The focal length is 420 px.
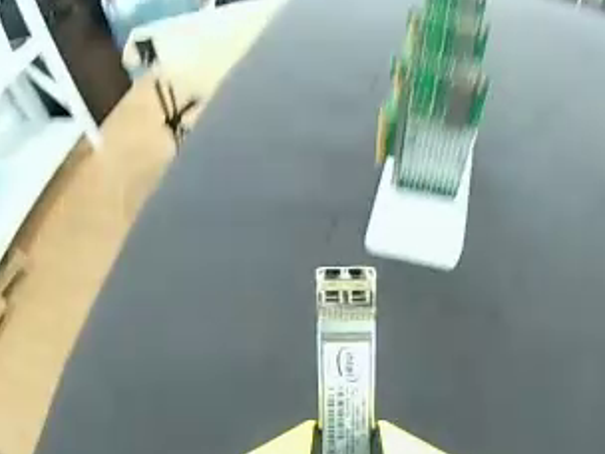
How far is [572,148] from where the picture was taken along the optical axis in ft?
1.30

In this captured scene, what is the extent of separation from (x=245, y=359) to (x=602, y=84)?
1.916 feet

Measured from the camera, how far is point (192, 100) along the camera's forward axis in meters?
1.10

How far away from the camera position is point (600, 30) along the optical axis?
55.7 cm

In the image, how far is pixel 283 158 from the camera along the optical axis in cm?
41.4

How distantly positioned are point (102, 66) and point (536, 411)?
1959mm

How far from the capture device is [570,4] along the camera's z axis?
61.1cm

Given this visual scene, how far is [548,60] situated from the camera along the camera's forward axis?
496 millimetres

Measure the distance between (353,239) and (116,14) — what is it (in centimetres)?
187.5

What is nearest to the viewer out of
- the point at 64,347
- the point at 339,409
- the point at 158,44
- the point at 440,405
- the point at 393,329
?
the point at 339,409

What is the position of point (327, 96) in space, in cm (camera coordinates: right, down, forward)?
(2.6, -15.1, 46.7)

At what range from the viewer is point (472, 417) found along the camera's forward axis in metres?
0.26

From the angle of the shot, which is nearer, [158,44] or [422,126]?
[422,126]

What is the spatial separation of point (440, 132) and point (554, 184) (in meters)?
0.19

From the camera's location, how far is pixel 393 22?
1.854 ft

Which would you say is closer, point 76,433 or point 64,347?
point 76,433

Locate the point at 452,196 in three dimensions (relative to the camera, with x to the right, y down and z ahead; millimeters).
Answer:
(117, -26, 312)

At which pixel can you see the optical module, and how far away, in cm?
(349,347), 10.4 cm
